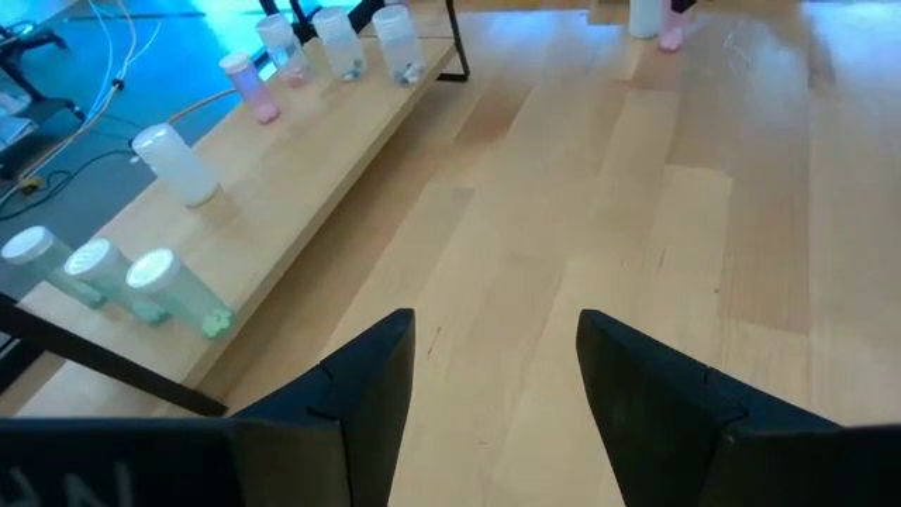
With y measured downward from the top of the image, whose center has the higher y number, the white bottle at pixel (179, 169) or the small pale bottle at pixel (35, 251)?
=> the small pale bottle
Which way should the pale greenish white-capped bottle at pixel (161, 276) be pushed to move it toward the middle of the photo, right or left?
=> right
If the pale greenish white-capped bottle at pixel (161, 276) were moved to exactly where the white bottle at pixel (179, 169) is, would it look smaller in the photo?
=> yes
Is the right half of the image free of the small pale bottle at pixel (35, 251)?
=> yes
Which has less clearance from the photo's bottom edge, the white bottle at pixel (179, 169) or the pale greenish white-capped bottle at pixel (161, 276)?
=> the pale greenish white-capped bottle
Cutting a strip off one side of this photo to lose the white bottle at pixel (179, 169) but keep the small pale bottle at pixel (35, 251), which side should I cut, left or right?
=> right
